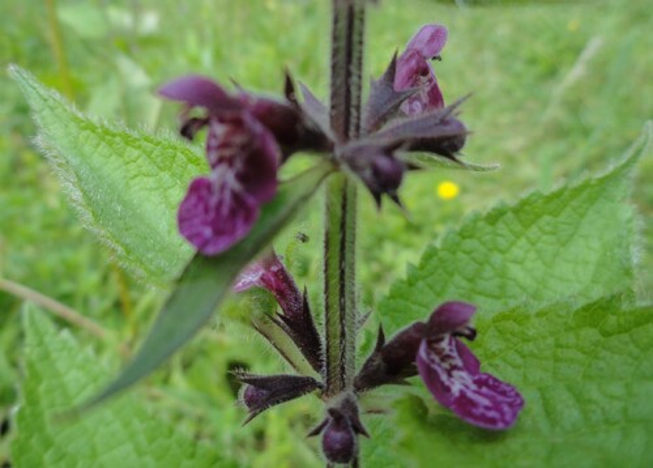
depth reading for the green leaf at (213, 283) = 0.122 m
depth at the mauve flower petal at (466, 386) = 0.140 m
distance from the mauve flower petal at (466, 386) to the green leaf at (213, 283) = 0.035 m
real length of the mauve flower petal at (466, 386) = 0.014 m
